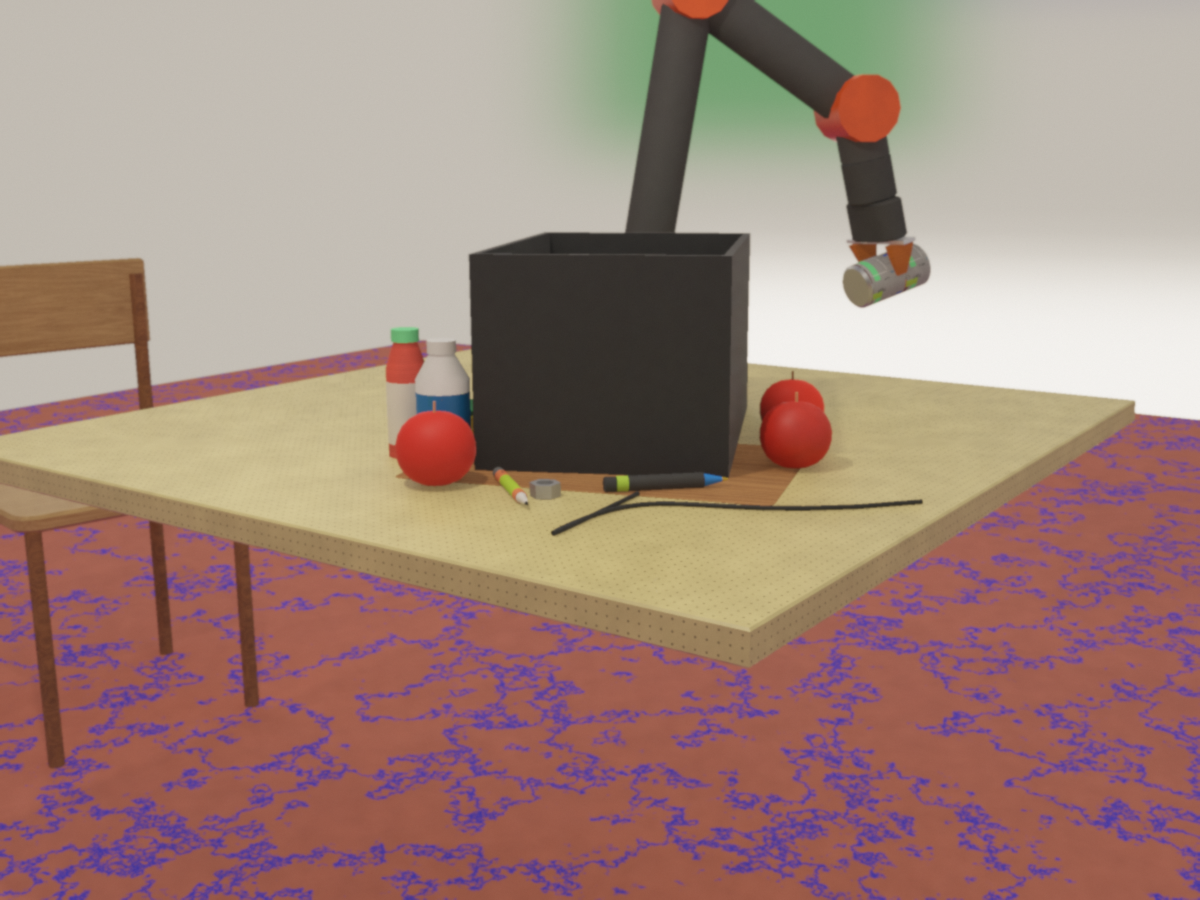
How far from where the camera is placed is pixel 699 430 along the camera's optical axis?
1299 mm

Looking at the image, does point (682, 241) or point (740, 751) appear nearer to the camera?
point (682, 241)

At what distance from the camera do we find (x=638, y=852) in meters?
2.023

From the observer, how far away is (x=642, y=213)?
1831 millimetres

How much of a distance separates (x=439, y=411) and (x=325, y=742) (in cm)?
131.7

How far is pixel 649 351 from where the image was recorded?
1.290 metres

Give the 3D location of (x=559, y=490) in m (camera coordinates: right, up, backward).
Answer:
(-0.038, -0.038, -1.238)

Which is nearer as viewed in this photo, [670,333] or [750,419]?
[670,333]

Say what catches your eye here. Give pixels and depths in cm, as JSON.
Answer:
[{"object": "can", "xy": [883, 278], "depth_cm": 190.5}]

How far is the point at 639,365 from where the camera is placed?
1294 millimetres

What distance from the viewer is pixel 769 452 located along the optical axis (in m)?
1.330

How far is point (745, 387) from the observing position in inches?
63.29

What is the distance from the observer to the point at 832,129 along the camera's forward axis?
73.76 inches

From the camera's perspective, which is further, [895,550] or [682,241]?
[682,241]

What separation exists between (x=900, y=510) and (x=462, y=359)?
1039 mm

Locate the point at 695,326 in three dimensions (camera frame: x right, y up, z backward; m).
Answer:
(0.093, 0.120, -1.277)

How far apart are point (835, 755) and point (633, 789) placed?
0.385m

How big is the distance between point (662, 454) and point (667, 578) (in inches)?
12.78
